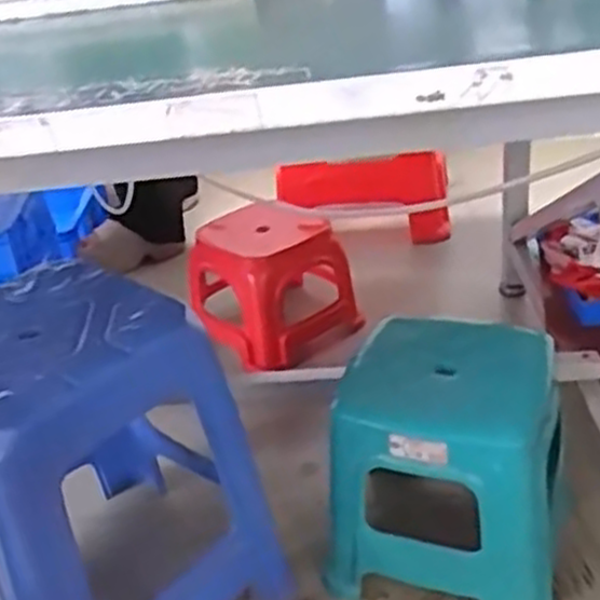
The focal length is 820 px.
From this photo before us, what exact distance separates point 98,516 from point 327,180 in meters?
0.91

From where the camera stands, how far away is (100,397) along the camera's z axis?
0.81 metres

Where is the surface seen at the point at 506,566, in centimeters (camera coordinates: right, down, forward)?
(23.7, 30.5, 96.1)

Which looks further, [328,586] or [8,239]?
[8,239]

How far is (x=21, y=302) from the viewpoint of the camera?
947mm

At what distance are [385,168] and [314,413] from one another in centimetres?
65.3

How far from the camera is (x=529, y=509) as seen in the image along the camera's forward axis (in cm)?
91.9

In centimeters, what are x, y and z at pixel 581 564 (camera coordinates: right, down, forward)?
(35.6, 33.6, 106.5)

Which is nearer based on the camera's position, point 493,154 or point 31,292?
point 31,292

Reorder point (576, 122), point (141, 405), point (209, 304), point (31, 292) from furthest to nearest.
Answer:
point (209, 304) > point (31, 292) > point (141, 405) > point (576, 122)

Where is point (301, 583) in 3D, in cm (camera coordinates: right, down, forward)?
(0.2, 37.5, 110.3)

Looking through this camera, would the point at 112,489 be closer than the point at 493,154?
Yes

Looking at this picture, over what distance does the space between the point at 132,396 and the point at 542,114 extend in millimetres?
513

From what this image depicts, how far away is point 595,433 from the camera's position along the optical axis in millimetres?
1133

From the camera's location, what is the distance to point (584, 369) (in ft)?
3.85

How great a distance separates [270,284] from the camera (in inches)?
57.56

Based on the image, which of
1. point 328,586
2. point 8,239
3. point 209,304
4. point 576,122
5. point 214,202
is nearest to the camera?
point 576,122

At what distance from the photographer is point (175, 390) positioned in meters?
0.86

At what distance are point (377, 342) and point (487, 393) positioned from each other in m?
0.17

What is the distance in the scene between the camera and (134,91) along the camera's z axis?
422 millimetres

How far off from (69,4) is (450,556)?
722mm

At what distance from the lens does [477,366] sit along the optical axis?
969 mm

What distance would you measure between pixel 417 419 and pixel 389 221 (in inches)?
41.01
